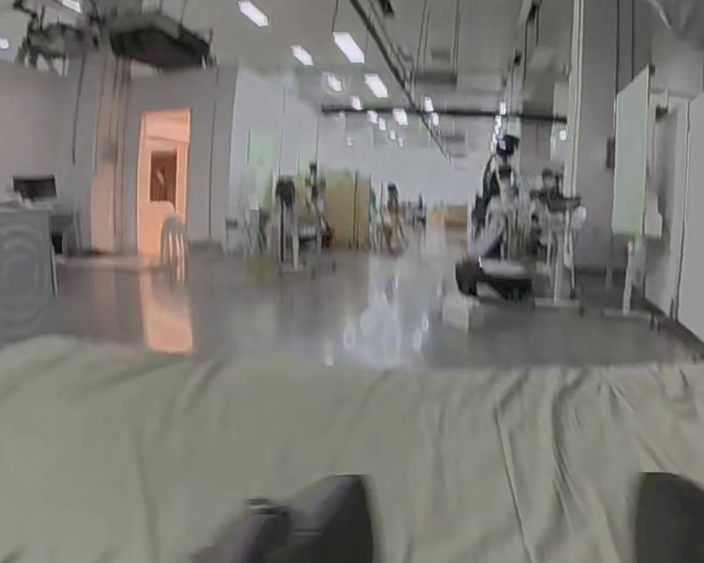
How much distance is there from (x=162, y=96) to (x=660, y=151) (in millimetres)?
7391

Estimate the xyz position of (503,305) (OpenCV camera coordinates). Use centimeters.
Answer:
(132.2, 21.1, 397.9)

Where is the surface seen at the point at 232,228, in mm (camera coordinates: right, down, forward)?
(-1856, -780, 7184)

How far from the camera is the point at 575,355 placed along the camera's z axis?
2.571 meters

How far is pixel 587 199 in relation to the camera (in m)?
5.159

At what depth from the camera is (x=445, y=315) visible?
11.344 feet

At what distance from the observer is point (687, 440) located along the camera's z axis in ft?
1.979

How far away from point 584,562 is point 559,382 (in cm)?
55.9

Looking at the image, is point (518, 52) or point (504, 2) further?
point (518, 52)

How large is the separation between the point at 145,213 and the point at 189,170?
1025mm

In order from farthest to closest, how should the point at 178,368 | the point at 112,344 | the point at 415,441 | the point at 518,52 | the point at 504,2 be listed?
the point at 518,52 > the point at 504,2 > the point at 112,344 > the point at 178,368 > the point at 415,441

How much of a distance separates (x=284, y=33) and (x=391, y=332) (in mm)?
6478

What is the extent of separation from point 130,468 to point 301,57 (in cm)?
826.8

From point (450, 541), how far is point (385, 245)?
698.6 cm

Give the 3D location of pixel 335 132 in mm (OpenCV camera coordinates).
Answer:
(-370, -2503, 7878)

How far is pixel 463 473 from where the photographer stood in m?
0.621

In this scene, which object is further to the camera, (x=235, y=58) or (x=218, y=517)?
(x=235, y=58)

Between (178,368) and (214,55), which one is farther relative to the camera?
(214,55)

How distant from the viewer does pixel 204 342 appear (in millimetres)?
3279

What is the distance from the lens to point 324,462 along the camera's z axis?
2.226 feet

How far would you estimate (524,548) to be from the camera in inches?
17.70

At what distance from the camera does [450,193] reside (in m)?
7.445

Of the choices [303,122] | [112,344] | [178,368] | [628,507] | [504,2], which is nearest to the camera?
[628,507]
